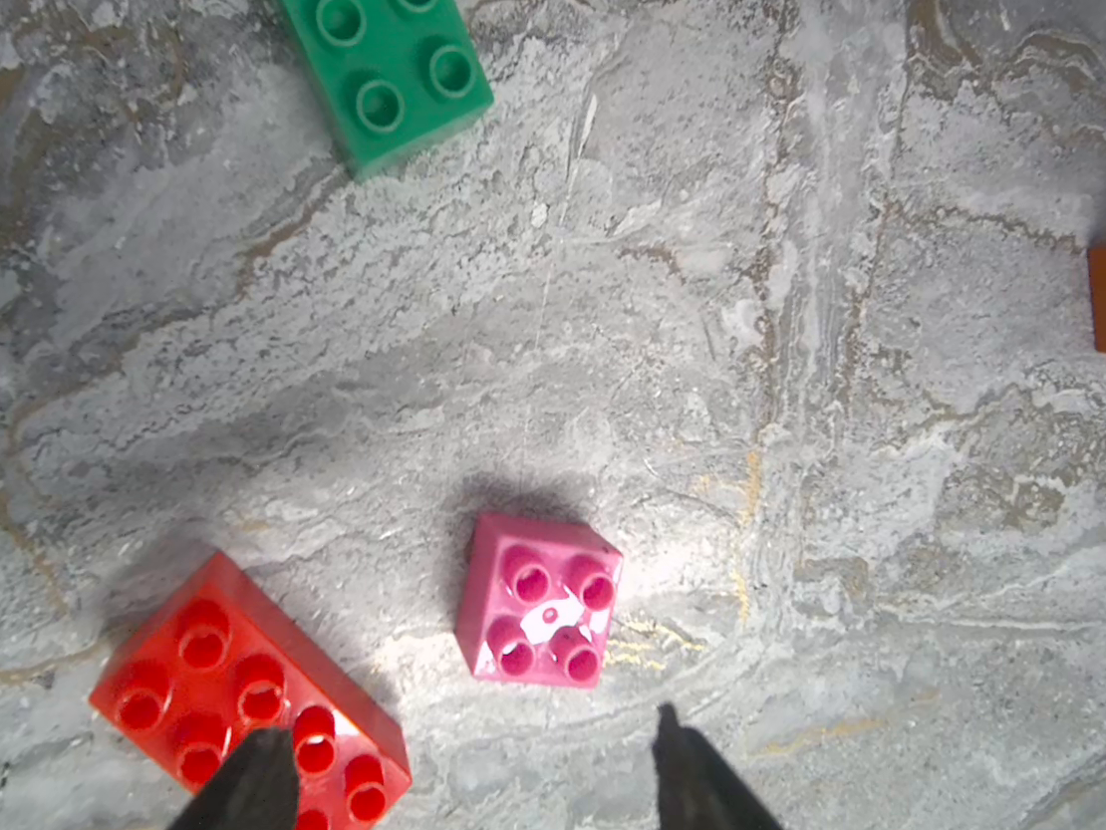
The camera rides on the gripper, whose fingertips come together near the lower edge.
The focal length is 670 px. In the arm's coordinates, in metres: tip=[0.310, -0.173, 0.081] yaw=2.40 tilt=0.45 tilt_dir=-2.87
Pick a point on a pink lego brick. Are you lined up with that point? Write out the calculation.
Pink lego brick: at (541, 582)
Where the gripper would land: (406, 583)
Error right in the image ≈ 0.027 m
Error up in the image ≈ 0.006 m
Image right, in the arm's axes = (cos(yaw), sin(yaw)) = (cos(2.40), sin(2.40)) = (-0.737, 0.675)
Image up, in the arm's axes = (-sin(yaw), cos(yaw)) = (-0.675, -0.737)
Move = error right · image right + error up · image up = 0.027 · (-0.737, 0.675) + 0.006 · (-0.675, -0.737) = (-0.024, 0.014) m
Target = tip + move = (0.310, -0.173) + (-0.024, 0.014) = (0.286, -0.159) m
Distance to move = √((-0.024)² + 0.014²) = 0.028 m
Lined up (within 0.02 m)? 0.028 ≥ 0.02, so no
